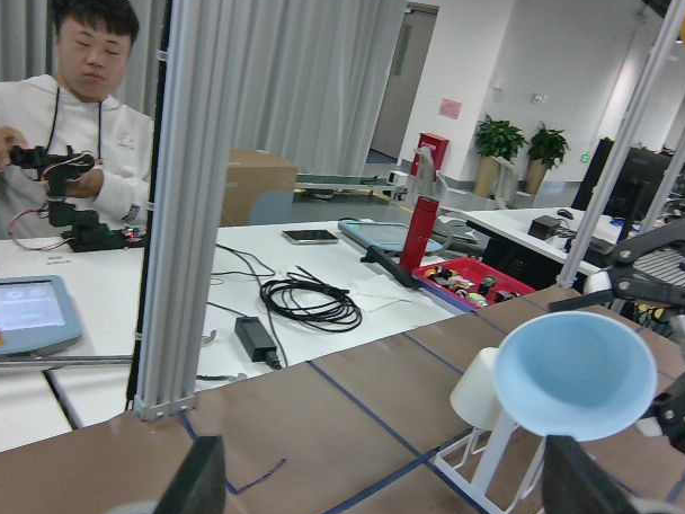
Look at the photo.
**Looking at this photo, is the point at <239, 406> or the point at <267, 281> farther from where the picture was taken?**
point at <267, 281>

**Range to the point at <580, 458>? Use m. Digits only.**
0.128

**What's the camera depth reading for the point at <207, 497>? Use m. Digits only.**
0.127

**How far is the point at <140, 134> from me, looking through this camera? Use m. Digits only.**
1.555

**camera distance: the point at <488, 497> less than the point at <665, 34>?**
yes

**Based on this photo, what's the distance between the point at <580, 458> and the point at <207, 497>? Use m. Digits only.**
0.092

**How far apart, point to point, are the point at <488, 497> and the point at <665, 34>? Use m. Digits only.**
1.158

